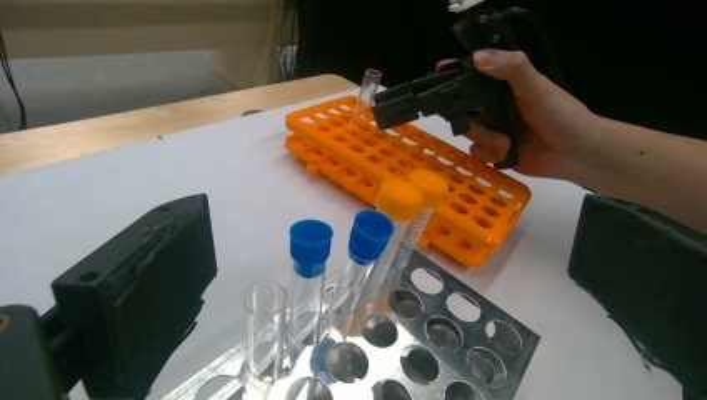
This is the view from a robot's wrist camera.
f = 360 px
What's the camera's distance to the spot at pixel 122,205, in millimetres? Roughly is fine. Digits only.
295
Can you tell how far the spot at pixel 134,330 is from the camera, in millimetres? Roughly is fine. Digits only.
62
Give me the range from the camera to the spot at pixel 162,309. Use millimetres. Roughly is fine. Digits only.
69
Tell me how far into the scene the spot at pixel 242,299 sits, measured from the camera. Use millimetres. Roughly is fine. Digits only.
253
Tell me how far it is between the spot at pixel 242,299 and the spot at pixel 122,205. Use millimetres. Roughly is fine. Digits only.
136
